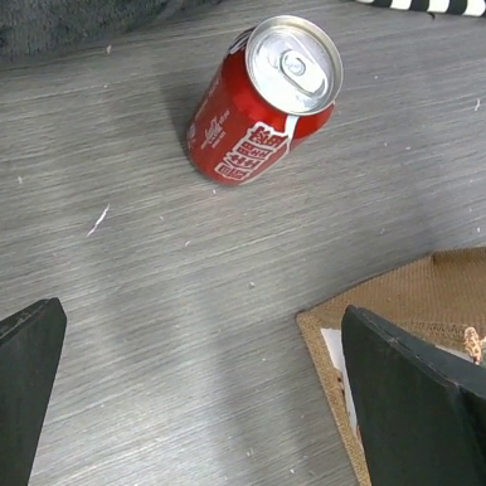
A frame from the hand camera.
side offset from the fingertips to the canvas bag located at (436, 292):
right: 15 cm
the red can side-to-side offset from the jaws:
right: 3 cm
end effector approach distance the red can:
13 cm
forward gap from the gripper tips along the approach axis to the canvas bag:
10 cm
